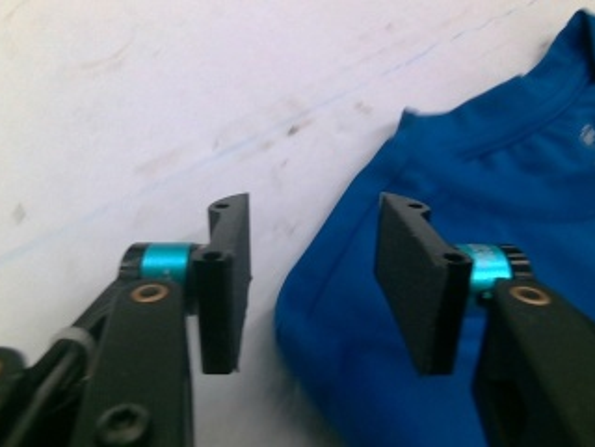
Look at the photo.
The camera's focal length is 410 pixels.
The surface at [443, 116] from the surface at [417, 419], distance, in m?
Straight line: 0.114 metres.
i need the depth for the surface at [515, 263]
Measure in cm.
It's roughly 8.3 centimetres from the lens.
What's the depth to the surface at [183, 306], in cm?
Around 6.7 centimetres.
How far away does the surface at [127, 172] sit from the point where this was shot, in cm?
It's 13.3 centimetres away.
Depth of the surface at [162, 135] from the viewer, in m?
0.142 metres.
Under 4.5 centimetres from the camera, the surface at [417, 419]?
No
